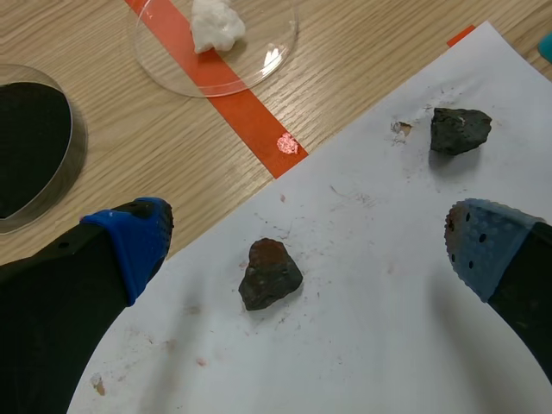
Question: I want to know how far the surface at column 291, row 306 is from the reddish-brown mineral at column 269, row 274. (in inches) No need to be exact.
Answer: 1 inch

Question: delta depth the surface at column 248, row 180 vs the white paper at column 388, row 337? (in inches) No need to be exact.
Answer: 1 inch

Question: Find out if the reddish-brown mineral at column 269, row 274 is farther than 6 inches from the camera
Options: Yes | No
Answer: No

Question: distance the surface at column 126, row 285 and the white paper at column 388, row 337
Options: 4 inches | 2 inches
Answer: 4 inches

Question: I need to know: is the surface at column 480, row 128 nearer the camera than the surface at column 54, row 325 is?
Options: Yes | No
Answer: No

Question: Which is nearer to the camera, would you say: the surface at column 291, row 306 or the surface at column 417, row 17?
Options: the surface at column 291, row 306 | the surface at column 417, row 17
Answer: the surface at column 291, row 306

